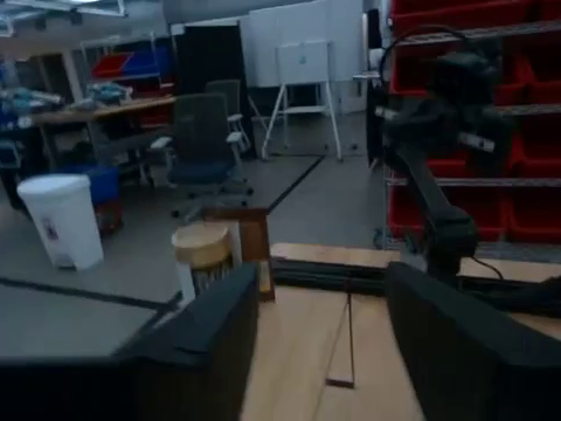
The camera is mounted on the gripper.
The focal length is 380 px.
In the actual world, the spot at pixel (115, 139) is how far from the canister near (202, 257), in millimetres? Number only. 3575
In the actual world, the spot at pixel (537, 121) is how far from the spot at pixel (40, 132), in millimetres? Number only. 3767
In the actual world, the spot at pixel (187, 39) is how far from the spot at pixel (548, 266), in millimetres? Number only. 4546
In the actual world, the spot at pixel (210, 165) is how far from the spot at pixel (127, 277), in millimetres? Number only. 1169
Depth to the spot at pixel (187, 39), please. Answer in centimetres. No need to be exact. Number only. 442
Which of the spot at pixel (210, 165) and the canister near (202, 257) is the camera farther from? spot at pixel (210, 165)
